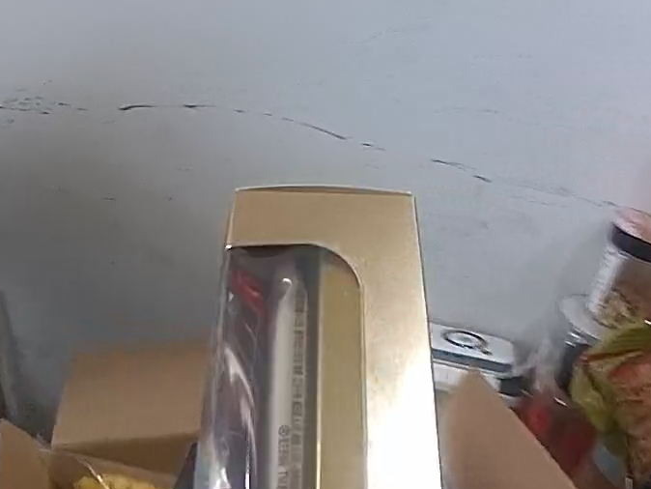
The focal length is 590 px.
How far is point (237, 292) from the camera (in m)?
0.101
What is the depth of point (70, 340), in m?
0.728
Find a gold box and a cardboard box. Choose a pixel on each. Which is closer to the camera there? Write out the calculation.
Gold box: pixel (327, 391), depth ≈ 9.0 cm
Cardboard box: pixel (140, 387), depth ≈ 39.6 cm
Compare the depths: 9.0 < 39.6
Answer: gold box
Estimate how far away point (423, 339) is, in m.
0.094
